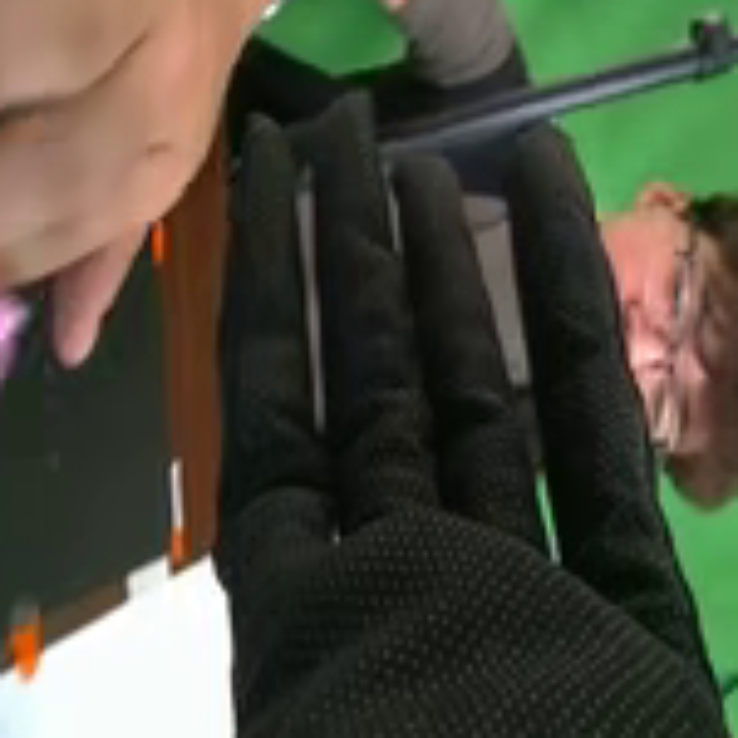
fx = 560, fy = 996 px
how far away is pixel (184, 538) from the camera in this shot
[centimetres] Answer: 39.6 cm
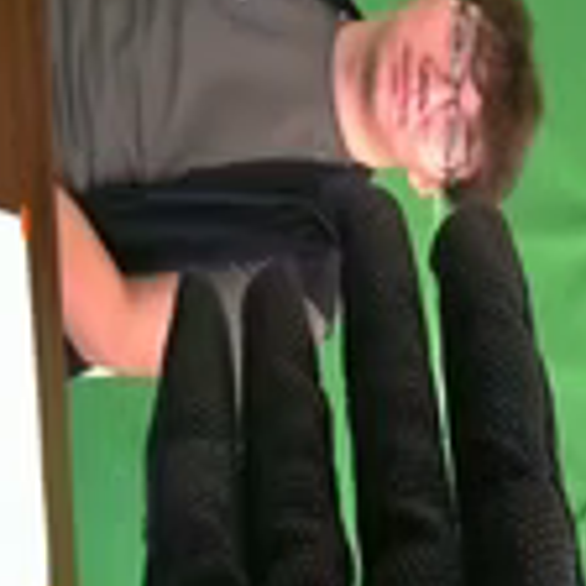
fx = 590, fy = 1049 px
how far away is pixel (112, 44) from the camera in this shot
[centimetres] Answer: 84.0 cm
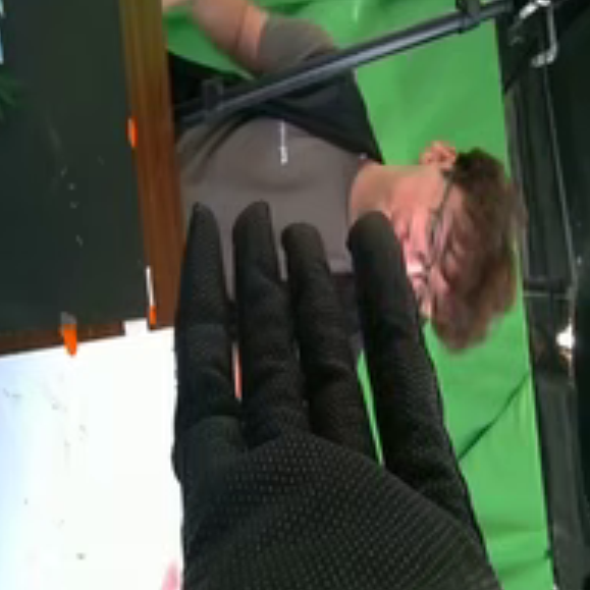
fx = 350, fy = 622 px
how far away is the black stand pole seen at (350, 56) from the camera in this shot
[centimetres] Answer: 52.6 cm
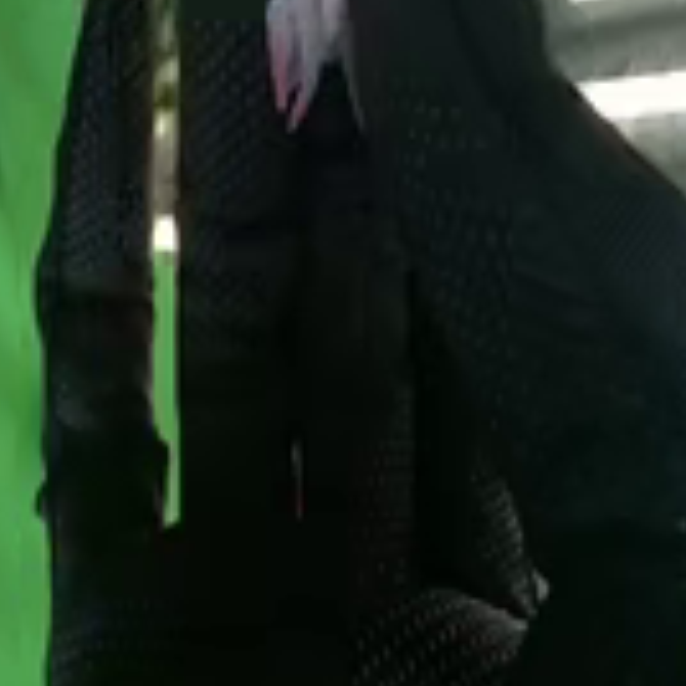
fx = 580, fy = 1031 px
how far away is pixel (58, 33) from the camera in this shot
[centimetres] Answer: 123.0 cm
